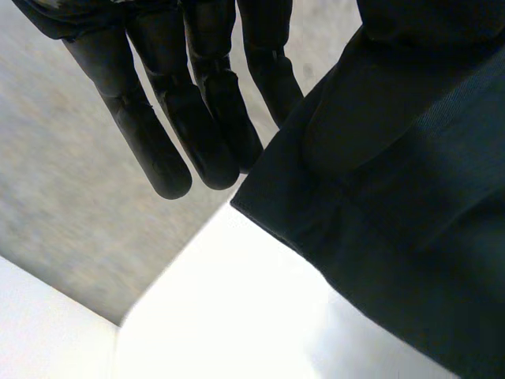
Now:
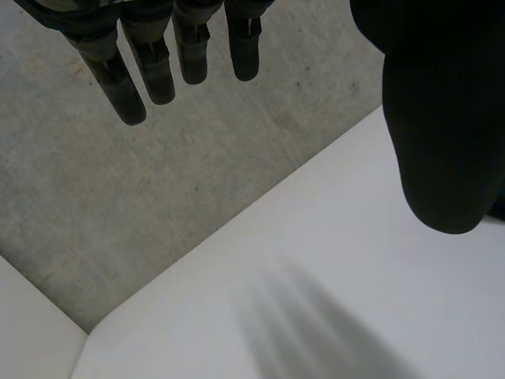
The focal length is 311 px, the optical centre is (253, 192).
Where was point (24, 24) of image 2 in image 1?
out of view
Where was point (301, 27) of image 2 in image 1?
out of view
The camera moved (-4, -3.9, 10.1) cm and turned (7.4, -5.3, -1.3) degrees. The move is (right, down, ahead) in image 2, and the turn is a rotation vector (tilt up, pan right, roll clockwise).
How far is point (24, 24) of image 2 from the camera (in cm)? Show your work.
In image 1: out of view, so can't triangulate
Depth ≈ 52.0 cm
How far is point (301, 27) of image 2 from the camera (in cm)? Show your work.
In image 1: out of view, so can't triangulate
Depth ≈ 64.4 cm
